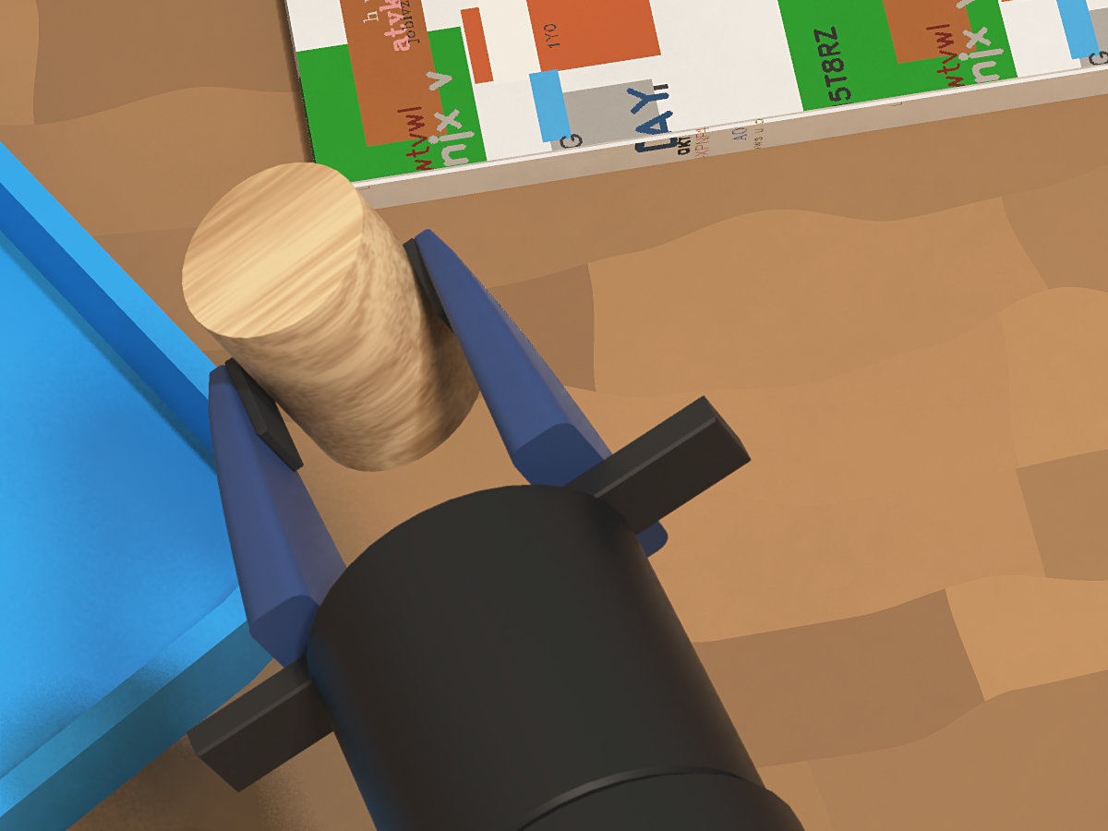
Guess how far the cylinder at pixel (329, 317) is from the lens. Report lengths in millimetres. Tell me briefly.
792 millimetres.
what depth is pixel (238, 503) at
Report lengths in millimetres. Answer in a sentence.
I'd estimate 784 millimetres.
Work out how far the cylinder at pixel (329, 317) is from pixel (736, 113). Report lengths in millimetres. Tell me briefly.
Straight line: 339 millimetres.
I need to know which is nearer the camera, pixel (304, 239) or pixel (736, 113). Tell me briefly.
Closer: pixel (304, 239)
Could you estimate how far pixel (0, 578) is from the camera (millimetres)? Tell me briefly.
1074 millimetres.
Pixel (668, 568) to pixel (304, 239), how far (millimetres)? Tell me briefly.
Just about 296 millimetres.
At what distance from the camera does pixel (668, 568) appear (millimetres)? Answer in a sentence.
It's 1079 millimetres away.
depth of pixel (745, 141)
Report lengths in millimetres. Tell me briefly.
Roughly 1122 millimetres.
